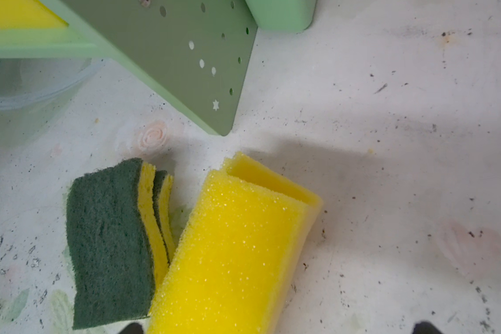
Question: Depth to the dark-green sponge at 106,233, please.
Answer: Roughly 224 mm.

